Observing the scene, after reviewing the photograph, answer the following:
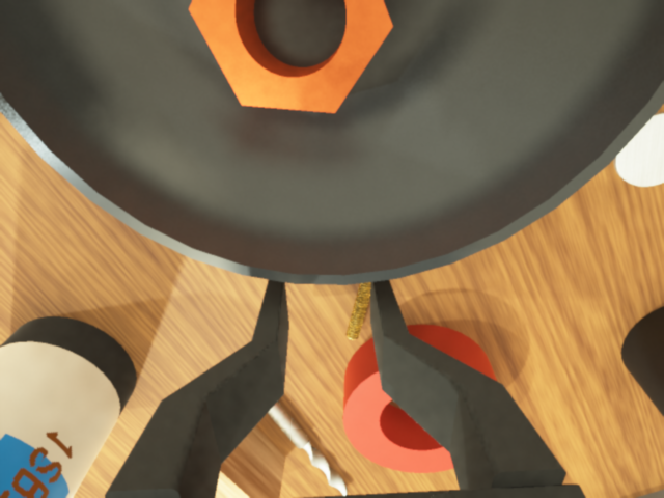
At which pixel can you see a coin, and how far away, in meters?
[643, 156], 0.129 meters

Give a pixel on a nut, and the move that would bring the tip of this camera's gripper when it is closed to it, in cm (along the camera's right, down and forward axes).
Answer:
(278, 77), offset (-1.1, -5.6, -4.1)

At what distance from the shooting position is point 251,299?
161 millimetres

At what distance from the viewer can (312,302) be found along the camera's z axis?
161 millimetres

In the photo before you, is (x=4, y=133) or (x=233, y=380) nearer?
(x=233, y=380)

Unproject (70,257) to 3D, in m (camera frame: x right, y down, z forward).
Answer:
(-0.093, 0.003, 0.156)

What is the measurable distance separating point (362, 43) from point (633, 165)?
0.297ft

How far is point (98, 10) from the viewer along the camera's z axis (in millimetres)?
107

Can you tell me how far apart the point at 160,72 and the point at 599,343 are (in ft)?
0.56

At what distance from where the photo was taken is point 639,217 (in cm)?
14.0

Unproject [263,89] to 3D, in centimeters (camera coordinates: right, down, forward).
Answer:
(-1.6, -3.7, 10.3)

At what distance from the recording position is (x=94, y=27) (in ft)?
0.35

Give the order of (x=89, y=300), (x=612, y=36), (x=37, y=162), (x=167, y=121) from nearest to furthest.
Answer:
(x=612, y=36)
(x=167, y=121)
(x=37, y=162)
(x=89, y=300)

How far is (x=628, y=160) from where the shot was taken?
12.9 centimetres

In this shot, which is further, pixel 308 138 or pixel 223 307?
pixel 223 307

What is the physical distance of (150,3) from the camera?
11.2 centimetres

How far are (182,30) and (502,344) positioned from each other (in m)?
0.15

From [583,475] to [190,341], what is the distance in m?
0.18

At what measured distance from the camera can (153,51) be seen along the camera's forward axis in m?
0.12

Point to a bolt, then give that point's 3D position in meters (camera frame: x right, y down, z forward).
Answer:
[359, 311], at (0.010, 0.022, 0.154)
